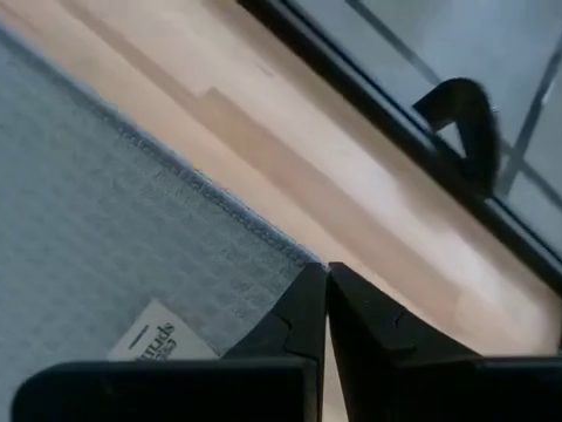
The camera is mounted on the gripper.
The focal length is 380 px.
1. Camera distance of the spot at <319, 211> in mm? No need to be exact.
247
2. What's the camera depth reading for the spot at <315, 154> in mm? No need to be exact.
260
3. which of the spot at <497, 256> and the spot at <223, 141> does the camera see from farther away
spot at <497, 256>
4. What is the distance between the spot at <497, 256> and the spot at <242, 130>, measured point to point in mm? No need to be exact.
220
5. What's the distance from my viewpoint to the spot at <242, 130> in mm? No need to be exact.
245
6. Estimate the true distance between the spot at <319, 211> and the spot at <185, 67>. [mm] No need to be exact.
125
7. Find the distance between the spot at <185, 67> and the camera. [mm] No need to be exact.
244
8. In this picture, how far from the camera is the spot at <425, 220> in mm? No need to be exact.
278
